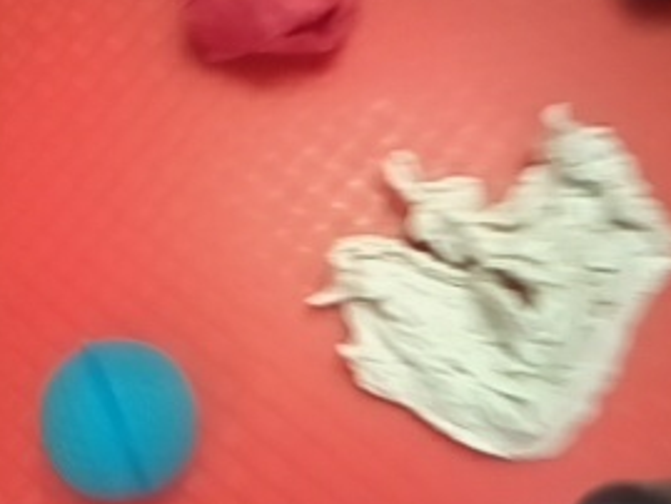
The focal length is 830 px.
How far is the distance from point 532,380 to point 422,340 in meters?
0.03

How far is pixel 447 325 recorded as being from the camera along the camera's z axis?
247mm

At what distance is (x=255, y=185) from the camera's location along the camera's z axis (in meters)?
0.26

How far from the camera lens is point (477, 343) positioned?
9.65 inches

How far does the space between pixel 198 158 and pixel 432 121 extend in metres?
0.07

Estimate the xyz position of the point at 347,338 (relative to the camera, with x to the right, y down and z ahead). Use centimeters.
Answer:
(0.4, 2.6, 25.1)

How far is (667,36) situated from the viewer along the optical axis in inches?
10.72

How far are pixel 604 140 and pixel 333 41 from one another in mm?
89

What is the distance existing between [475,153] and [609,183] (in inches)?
1.61

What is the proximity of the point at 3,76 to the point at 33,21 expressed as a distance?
0.071 ft

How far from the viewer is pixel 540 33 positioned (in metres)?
0.27

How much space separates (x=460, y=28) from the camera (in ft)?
0.89

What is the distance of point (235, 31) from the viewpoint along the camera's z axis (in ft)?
0.84

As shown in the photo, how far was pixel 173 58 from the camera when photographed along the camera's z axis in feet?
0.88

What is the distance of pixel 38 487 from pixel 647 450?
0.590 ft

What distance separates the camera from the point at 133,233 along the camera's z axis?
25.7 centimetres

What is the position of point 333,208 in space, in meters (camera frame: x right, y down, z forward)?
(-0.001, -0.014, 0.259)

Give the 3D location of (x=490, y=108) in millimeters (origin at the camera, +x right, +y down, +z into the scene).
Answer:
(49, -45, 266)
